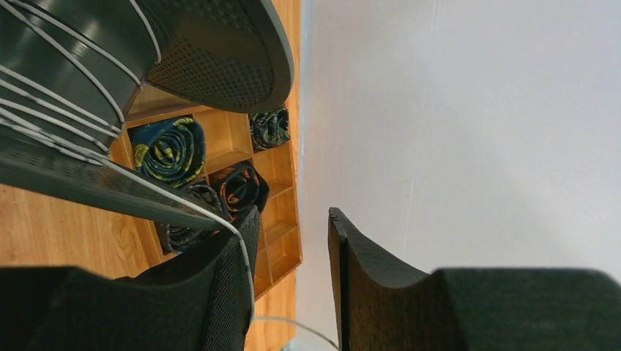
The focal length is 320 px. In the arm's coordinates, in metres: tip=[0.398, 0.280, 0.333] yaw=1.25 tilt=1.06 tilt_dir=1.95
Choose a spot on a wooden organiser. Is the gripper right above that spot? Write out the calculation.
Wooden organiser: pixel (225, 126)
Spot straight below the gripper: (64, 145)
Error right in the picture ~ 0.205 m
Error up in the picture ~ 0.002 m
Picture right, in the arm's axes = (cos(yaw), sin(yaw)) = (cos(1.25), sin(1.25)) = (0.315, 0.949)
Picture up, in the arm's axes = (-sin(yaw), cos(yaw)) = (-0.949, 0.315)
Move = error right * picture right + error up * picture up = 0.205 * (0.315, 0.949) + 0.002 * (-0.949, 0.315) = (0.063, 0.195) m
New position = tip + move = (0.398, 0.280) + (0.063, 0.195) = (0.461, 0.475) m
Length of the move = sqrt(0.063**2 + 0.195**2) = 0.205 m
Lined up (within 0.02 m)? 0.205 >= 0.02, so no
